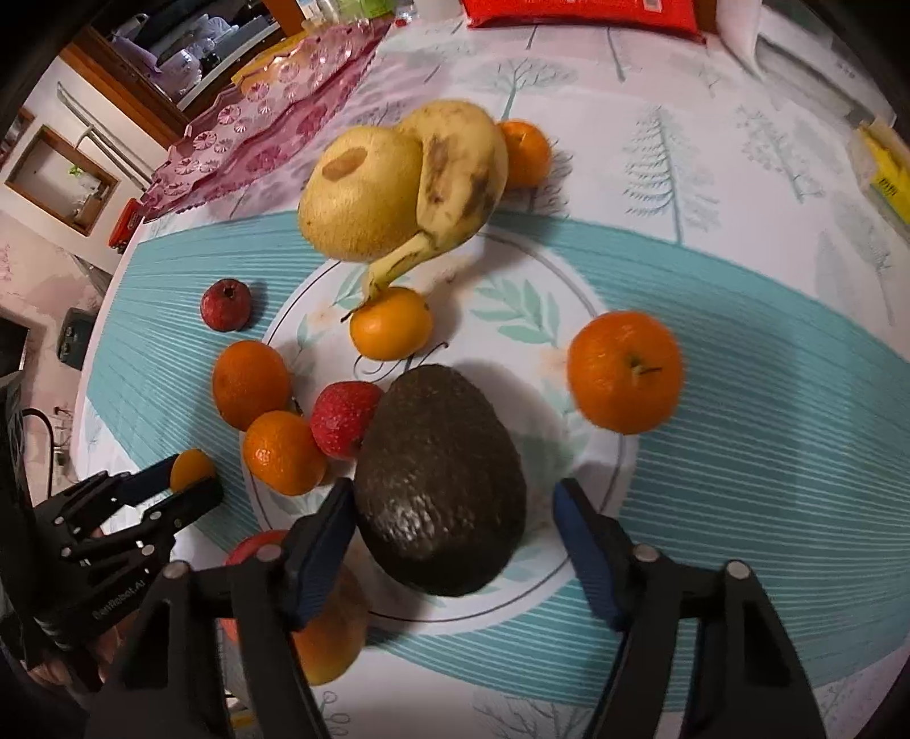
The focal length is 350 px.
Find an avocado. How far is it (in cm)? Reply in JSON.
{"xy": [441, 477], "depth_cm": 9.5}
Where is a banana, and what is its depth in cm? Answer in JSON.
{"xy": [455, 176], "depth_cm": 10.6}
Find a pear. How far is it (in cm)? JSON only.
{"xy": [358, 190], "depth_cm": 12.1}
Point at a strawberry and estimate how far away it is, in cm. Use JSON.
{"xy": [344, 418], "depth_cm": 12.6}
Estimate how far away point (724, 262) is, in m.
0.131
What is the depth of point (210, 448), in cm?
17.8
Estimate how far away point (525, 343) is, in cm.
14.7
